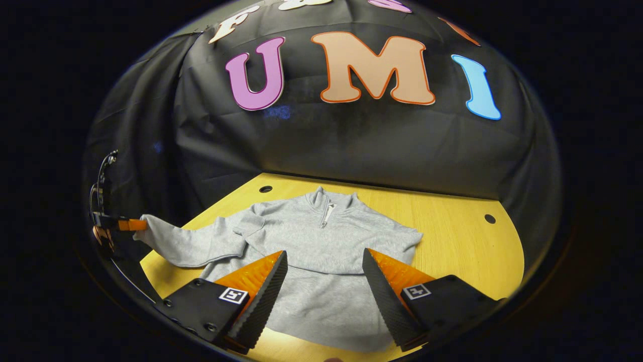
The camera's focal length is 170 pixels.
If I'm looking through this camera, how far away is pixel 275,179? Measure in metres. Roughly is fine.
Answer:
about 0.70 metres
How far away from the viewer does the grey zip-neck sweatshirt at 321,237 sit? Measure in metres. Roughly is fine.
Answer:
about 0.35 metres
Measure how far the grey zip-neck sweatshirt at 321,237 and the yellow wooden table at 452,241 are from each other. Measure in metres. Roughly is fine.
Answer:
about 0.34 metres
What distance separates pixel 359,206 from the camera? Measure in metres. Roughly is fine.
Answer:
about 0.44 metres
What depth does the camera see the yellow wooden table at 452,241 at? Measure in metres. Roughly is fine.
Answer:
about 0.28 metres
